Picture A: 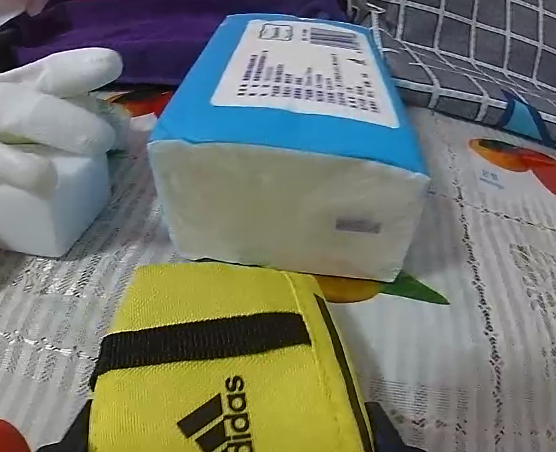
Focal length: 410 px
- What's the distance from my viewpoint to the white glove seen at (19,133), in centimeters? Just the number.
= 14.2
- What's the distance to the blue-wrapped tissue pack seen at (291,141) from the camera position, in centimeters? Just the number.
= 12.3
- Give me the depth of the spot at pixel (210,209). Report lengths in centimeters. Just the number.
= 13.9
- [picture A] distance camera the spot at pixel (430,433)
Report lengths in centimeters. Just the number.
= 11.3
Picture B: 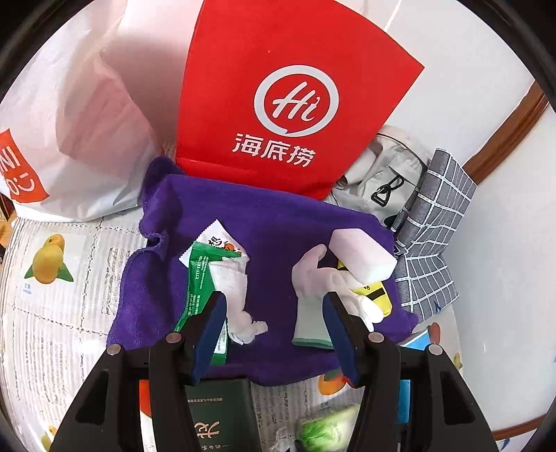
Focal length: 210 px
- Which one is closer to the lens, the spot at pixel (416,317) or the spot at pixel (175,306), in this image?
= spot at pixel (175,306)
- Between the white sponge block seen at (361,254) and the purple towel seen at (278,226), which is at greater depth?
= purple towel
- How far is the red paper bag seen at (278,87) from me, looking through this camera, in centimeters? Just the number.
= 16.2
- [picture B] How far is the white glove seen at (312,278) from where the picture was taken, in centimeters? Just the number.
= 24.3
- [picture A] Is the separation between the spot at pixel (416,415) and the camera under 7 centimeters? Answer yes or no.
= No.
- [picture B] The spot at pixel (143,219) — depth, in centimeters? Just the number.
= 19.0
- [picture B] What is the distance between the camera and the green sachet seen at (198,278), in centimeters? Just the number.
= 20.4
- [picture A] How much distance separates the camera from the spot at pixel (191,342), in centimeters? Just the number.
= 10.3
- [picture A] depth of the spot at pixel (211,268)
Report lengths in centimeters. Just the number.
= 12.6
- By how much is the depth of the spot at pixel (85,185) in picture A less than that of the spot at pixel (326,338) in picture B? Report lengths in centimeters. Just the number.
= 5.6
